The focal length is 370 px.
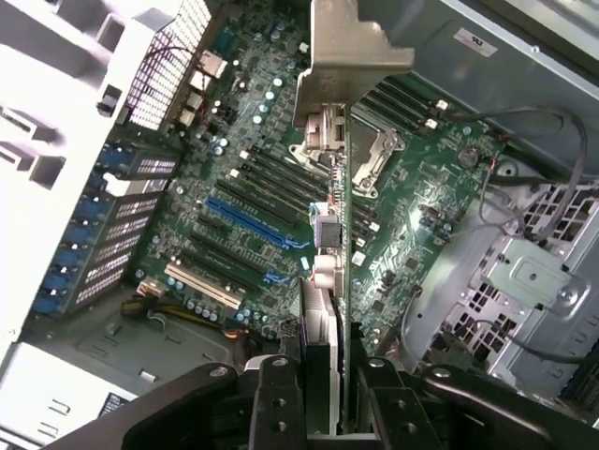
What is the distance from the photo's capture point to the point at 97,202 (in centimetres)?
26.9

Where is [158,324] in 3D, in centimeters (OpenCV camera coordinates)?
(-13.6, 9.2, 35.6)

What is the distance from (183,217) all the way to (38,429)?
0.688ft

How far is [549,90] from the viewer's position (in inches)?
10.23

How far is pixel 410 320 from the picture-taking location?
1.383 ft

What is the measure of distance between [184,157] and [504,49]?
0.952 feet

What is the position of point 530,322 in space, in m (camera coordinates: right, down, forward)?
(0.208, 0.083, 0.327)

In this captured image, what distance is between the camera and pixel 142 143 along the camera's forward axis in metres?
0.29

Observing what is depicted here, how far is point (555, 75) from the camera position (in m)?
0.24

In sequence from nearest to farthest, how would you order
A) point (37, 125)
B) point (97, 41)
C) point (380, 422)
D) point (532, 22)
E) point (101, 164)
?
point (380, 422) < point (532, 22) < point (101, 164) < point (97, 41) < point (37, 125)

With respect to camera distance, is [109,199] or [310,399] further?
[109,199]

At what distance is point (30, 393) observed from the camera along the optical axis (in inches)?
10.07

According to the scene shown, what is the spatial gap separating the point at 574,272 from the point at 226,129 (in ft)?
1.14

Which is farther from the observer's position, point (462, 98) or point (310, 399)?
point (462, 98)

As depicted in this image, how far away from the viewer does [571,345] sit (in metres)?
0.33

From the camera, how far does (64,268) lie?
0.918 ft

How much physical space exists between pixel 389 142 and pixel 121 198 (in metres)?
0.25

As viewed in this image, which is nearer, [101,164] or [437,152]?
[101,164]

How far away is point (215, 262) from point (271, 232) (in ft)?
0.23

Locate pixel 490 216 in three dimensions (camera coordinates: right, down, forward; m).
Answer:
(0.211, -0.015, 0.402)

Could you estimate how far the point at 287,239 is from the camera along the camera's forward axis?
1.247 ft

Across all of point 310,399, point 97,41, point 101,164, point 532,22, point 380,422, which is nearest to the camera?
point 380,422

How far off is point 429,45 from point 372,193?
14.5 centimetres
